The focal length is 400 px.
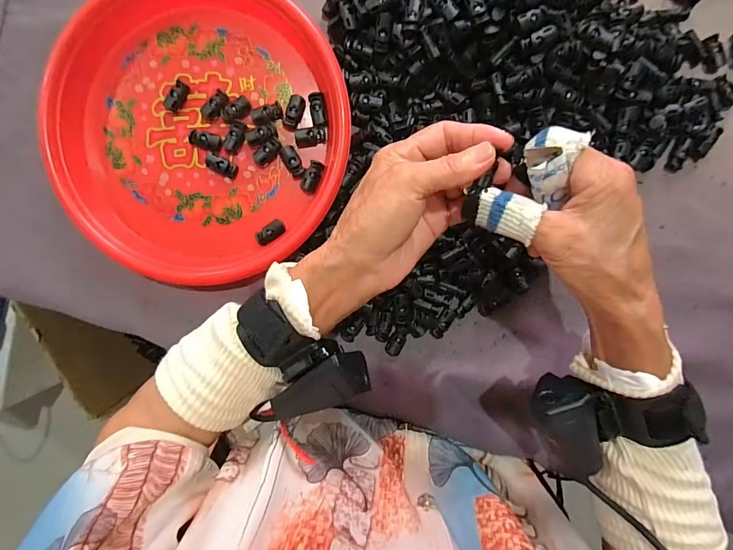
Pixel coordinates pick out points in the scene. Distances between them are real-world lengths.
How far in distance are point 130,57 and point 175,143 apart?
8.4 centimetres

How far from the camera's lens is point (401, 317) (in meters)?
0.357

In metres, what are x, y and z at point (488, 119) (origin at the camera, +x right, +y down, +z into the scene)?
(0.102, -0.132, 0.338)

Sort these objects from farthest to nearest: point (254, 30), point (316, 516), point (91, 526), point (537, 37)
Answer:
point (254, 30) → point (537, 37) → point (316, 516) → point (91, 526)

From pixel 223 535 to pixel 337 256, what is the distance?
17.4 centimetres

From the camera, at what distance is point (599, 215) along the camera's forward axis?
221 millimetres

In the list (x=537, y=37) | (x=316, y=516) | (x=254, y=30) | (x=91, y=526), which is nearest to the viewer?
(x=91, y=526)

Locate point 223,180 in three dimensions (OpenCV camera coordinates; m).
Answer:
(-0.130, -0.086, 0.356)

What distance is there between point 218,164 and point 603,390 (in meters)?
0.342

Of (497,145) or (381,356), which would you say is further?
(381,356)

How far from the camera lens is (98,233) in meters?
0.339

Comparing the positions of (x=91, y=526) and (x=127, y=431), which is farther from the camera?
(x=127, y=431)

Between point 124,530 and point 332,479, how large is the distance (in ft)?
0.398

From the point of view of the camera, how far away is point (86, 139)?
0.349 m

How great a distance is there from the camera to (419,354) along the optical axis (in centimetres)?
37.5

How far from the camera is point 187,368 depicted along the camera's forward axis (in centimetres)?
27.2

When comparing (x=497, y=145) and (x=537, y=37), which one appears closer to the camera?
(x=497, y=145)

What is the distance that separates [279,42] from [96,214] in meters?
0.221

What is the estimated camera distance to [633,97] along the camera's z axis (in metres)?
0.323

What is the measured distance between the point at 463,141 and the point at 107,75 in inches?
12.57

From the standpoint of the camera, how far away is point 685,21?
344 millimetres

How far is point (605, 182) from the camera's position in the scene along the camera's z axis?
0.218m

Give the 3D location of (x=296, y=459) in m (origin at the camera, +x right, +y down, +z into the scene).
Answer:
(-0.049, 0.128, 0.280)
